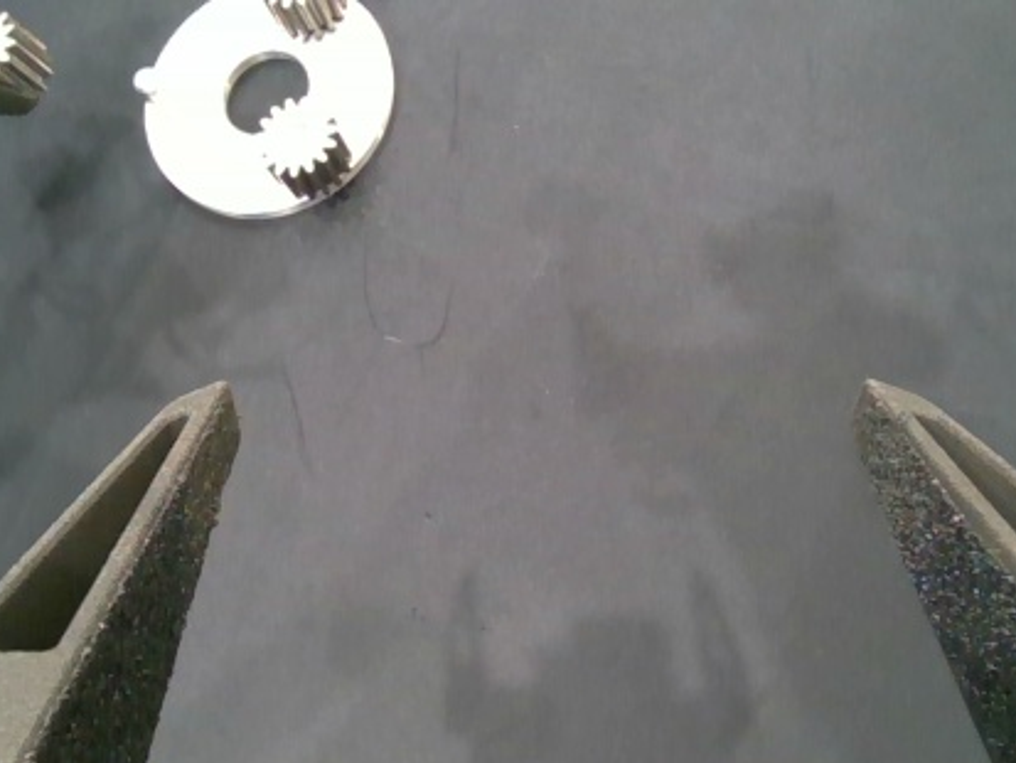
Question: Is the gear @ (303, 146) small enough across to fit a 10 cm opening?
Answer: yes

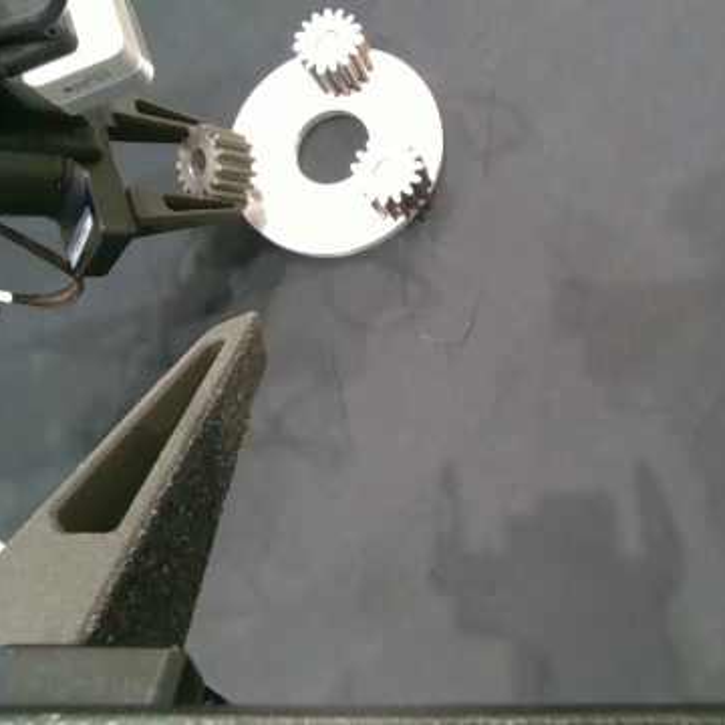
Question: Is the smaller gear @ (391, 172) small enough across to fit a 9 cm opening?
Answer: yes

